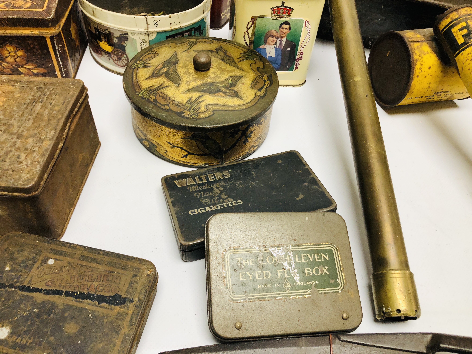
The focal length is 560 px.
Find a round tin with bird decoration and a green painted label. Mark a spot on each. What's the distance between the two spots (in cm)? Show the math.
Round tin with bird decoration: at (200, 99), depth ~ 55.5 cm
Green painted label: at (282, 271), depth ~ 48.0 cm
Offset in the image plane ~ 17.6 cm
Depth offset = 55.5 - 48.0 = 7.5 cm
Distance = sqrt(offset in the image plane**2 + depth offset**2) = sqrt(17.6**2 + 7.5**2) = 19.1 cm
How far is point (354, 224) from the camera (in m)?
0.555
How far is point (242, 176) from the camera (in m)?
0.546
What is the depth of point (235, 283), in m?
0.472
